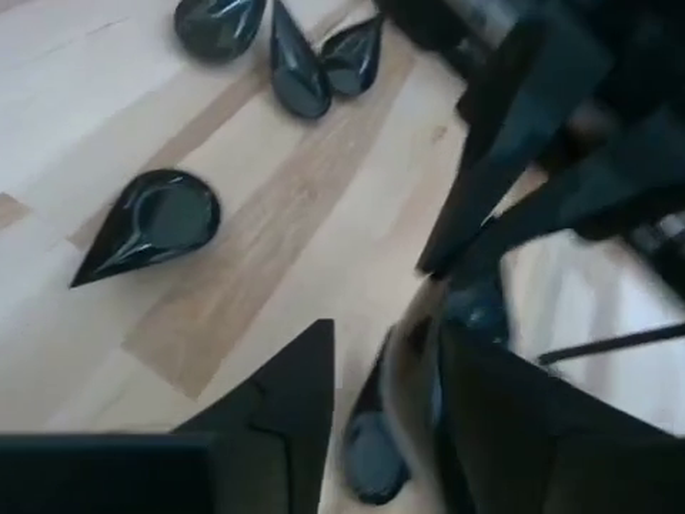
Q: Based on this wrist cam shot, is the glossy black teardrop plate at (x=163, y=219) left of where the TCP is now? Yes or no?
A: Yes
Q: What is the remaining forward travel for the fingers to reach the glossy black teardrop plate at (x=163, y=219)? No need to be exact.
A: 0.14 m
